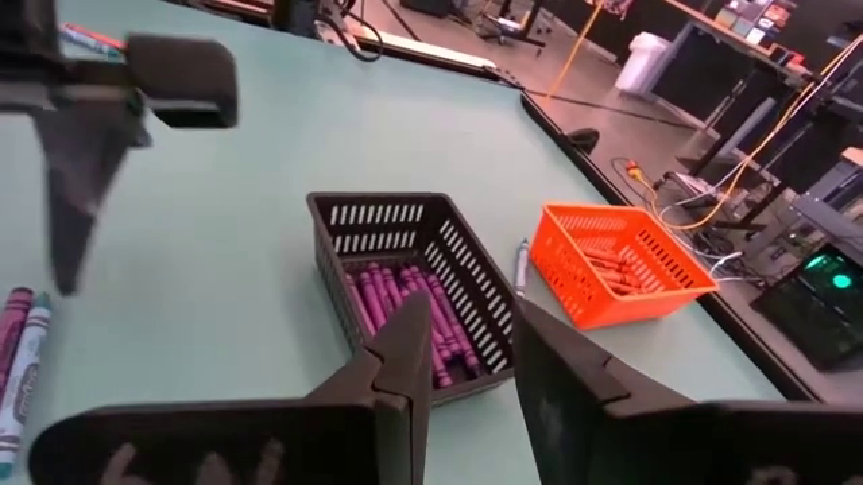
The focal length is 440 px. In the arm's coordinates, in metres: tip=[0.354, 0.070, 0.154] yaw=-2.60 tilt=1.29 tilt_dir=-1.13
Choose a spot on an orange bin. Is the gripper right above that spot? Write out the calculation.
Orange bin: pixel (580, 276)
Going straight down, the gripper lands: below the picture
Error right in the picture ≈ 0.151 m
Error up in the picture ≈ 0.189 m
Picture right, in the arm's axes = (cos(yaw), sin(yaw)) = (cos(-2.60), sin(-2.60)) = (-0.857, -0.516)
Picture up, in the arm's axes = (-sin(yaw), cos(yaw)) = (0.516, -0.857)
Move = error right * picture right + error up * picture up = 0.151 * (-0.857, -0.516) + 0.189 * (0.516, -0.857) = (-0.032, -0.240) m
New position = tip + move = (0.354, 0.070) + (-0.032, -0.240) = (0.322, -0.170) m
Length of the move = sqrt((-0.032)^2 + (-0.240)^2) = 0.242 m
Lined up (within 0.02 m)? 0.242 >= 0.02, so no
